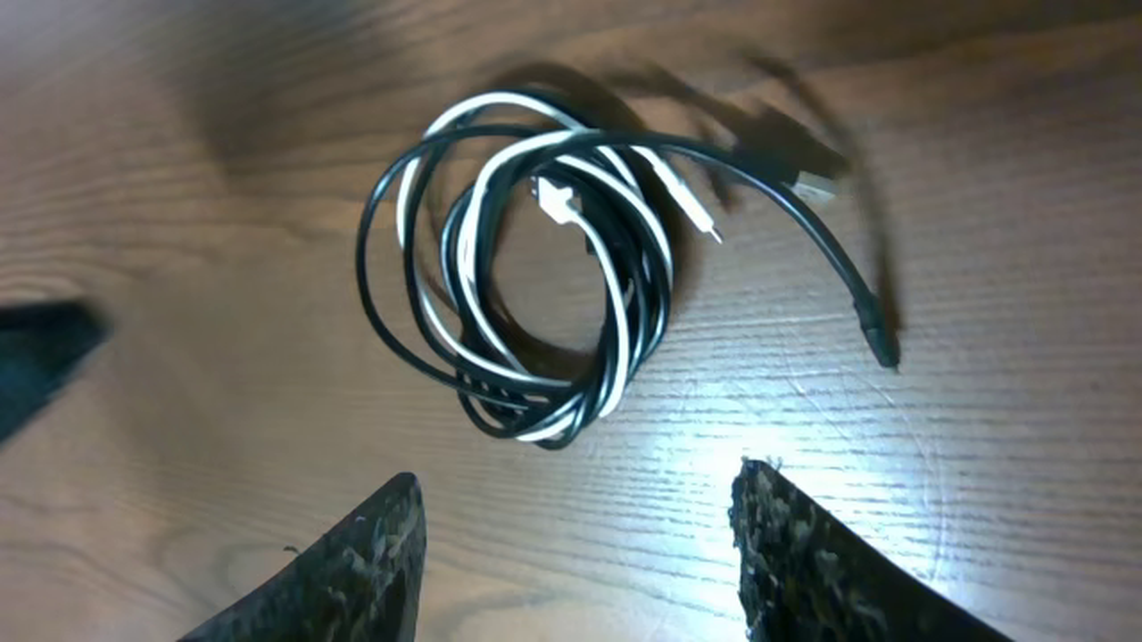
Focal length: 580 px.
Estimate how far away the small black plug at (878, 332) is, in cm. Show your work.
Physical size ≈ 2.4 cm
Edge pixels: (862, 299), (895, 366)
Apparent size = √((895 - 862)² + (366 - 299)²) = 75 px
Distance = focal length · physical size / apparent size = 580 · 2.4 / 75 = 18.6 cm
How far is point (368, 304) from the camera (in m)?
0.27
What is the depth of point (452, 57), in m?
0.23
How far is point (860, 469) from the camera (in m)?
0.19
